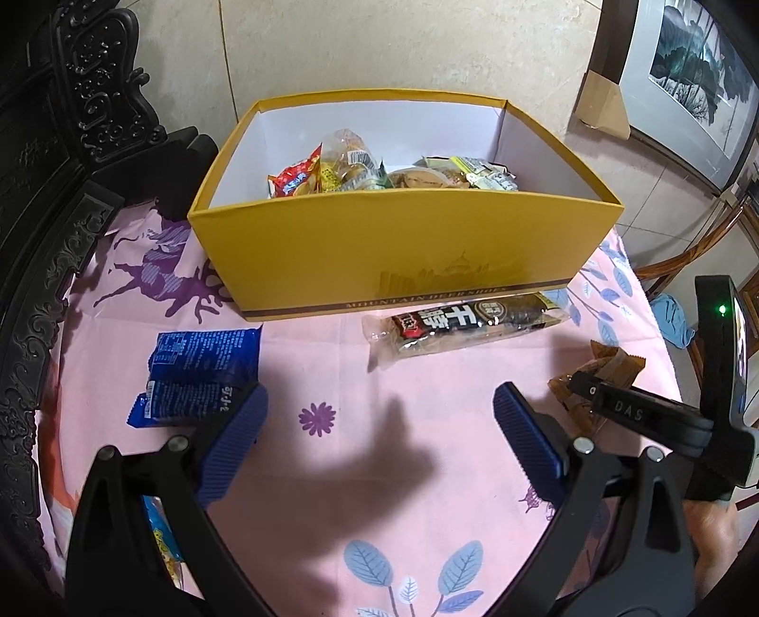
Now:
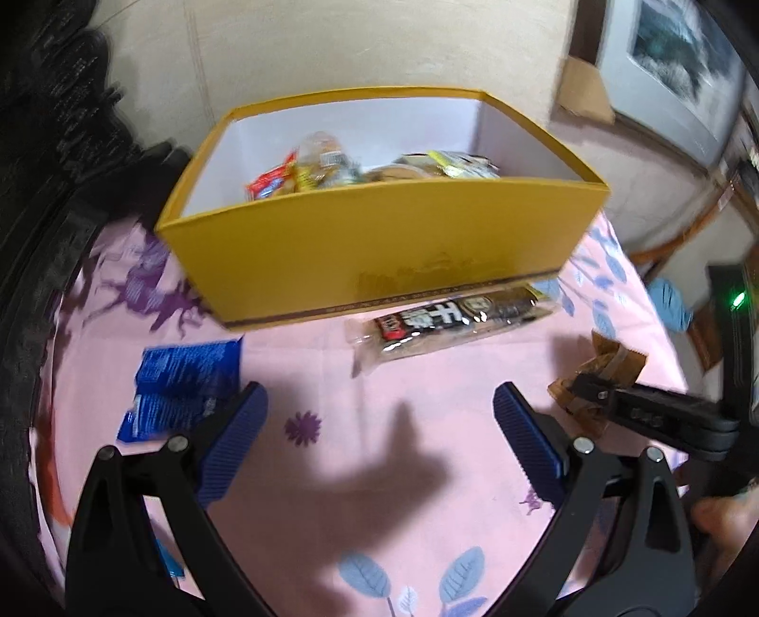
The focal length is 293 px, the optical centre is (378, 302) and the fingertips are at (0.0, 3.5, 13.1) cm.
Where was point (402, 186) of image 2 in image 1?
[424, 193]
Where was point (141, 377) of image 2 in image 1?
[155, 361]
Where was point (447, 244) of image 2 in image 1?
[466, 249]
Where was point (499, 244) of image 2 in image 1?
[514, 253]
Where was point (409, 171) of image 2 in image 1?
[431, 175]
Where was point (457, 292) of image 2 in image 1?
[472, 295]
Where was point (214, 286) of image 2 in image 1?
[236, 276]
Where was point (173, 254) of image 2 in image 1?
[196, 242]
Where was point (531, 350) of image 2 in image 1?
[538, 356]
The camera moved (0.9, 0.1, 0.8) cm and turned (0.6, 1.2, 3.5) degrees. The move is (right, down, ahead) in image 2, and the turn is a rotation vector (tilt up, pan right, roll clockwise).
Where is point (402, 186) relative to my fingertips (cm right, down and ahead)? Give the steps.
Same point in image 1: (424, 193)
Lens distortion: too large to triangulate
Estimated depth ≈ 14.3 cm
Right of the camera ≈ 1.2 cm
Down from the camera ≈ -6.0 cm
Offset = (right, down, depth) − fingertips = (1.2, -6.0, 14.3) − (0.0, 3.5, 13.1) = (1.2, -9.5, 1.2) cm
Would closing now pinch that exact spot? no
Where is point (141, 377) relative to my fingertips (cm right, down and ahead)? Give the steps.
Same point in image 1: (155, 361)
Lens distortion: too large to triangulate
Estimated depth ≈ 17.3 cm
Right of the camera ≈ -19.3 cm
Down from the camera ≈ 6.1 cm
Offset = (right, down, depth) − fingertips = (-19.3, 6.1, 17.3) − (0.0, 3.5, 13.1) = (-19.3, 2.6, 4.2) cm
Would closing now pinch that exact spot? no
